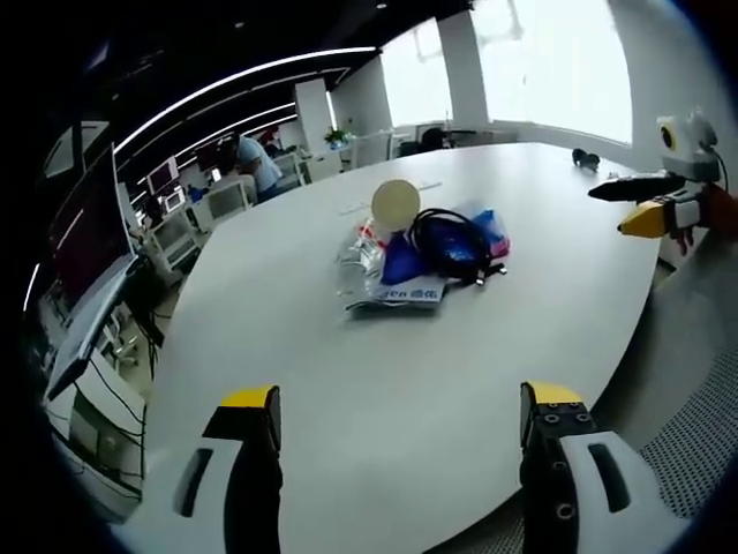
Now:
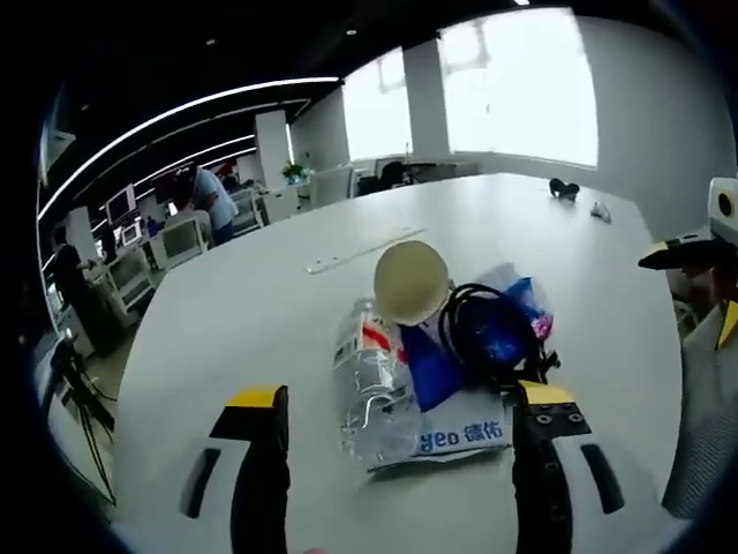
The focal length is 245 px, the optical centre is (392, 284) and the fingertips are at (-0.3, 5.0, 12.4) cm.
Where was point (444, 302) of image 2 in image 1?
[413, 219]
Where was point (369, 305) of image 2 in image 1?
[369, 222]
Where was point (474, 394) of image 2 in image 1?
[428, 277]
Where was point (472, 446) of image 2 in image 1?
[413, 299]
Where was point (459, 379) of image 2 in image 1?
[421, 269]
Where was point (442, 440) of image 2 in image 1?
[394, 294]
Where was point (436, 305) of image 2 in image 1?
[409, 220]
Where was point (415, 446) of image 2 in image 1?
[376, 294]
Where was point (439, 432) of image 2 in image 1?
[394, 290]
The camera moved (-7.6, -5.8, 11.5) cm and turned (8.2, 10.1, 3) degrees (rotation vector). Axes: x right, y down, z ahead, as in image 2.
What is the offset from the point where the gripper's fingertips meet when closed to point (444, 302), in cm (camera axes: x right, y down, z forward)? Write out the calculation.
In image 1: (413, 219)
Lens distortion: small
Corrected for the turn = (413, 219) rotated by (-8.2, -10.1, -3) degrees = (367, 256)
Parallax in x = 367 - 444 = -77 px
Pixels from centre = 367 - 392 = -25 px
Depth = (focal length * move right - pixels from centre * move ahead) / parallax = (245 * (-7.6) - (-25) * 11.5) / (-77) = (-1862 - (-287.5)) / (-77) = -1574.5 / (-77) = 20.4 cm
Right of the camera = (x - centre x) * depth / focal length = (444 - 392) * 20.4 / 245 = 4.3 cm
Down from the camera = (y - centre y) * depth / focal length = (302 - 284) * 20.4 / 245 = 1.5 cm
From the fingertips = (right, down, depth) - fingertips = (4.3, 1.5, 20.4) - (-0.3, 5.0, 12.4) = (4.6, -3.5, 8.0) cm
Would the fingertips close on that exact spot? no
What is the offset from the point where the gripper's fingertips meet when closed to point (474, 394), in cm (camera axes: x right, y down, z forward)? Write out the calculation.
In image 1: (428, 277)
Lens distortion: too large to triangulate
Depth by eye: about 17.9 cm
Right of the camera: about 6.8 cm
Down from the camera: about 9.0 cm
From the fingertips = (right, down, depth) - fingertips = (6.8, 9.0, 17.9) - (-0.3, 5.0, 12.4) = (7.1, 4.0, 5.5) cm
Would the fingertips close on that exact spot? no
